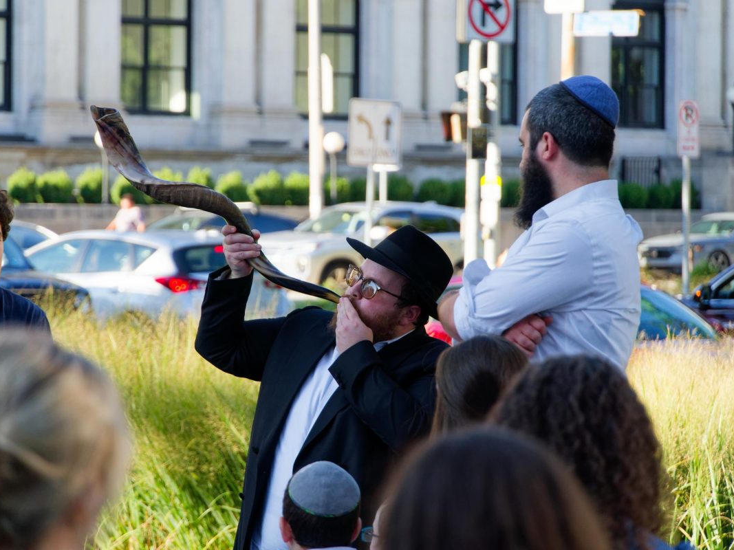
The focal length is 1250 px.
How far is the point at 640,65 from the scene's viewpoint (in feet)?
131

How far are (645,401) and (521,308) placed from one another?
3.25 meters

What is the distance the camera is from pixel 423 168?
34619 millimetres

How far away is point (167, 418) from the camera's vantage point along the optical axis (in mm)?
6389

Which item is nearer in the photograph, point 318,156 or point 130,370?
point 130,370

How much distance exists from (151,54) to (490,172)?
67.5 feet

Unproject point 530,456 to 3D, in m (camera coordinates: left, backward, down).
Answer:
(-0.22, -1.66, 0.24)

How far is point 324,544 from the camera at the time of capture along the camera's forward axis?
10.1 feet

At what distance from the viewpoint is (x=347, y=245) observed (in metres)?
20.3

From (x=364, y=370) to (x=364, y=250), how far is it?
1.74ft

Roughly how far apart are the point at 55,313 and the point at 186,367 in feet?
10.0

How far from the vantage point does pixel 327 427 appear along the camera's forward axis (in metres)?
3.82

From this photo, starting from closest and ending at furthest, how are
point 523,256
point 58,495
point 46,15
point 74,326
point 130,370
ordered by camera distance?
point 58,495, point 523,256, point 130,370, point 74,326, point 46,15

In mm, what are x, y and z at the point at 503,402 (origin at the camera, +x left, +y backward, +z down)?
(-241, -2218, 225)

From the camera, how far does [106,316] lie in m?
10.6

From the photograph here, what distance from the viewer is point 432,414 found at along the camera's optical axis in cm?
367

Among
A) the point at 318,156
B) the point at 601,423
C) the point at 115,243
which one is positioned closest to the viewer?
the point at 601,423

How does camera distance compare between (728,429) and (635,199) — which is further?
(635,199)

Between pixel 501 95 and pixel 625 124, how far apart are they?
4199mm

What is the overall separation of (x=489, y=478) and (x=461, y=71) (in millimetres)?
36130

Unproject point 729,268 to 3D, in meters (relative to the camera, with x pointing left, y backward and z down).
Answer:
(-3.79, -13.17, -0.07)

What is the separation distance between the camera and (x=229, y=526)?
571 cm

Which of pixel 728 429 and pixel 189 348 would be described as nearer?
pixel 728 429
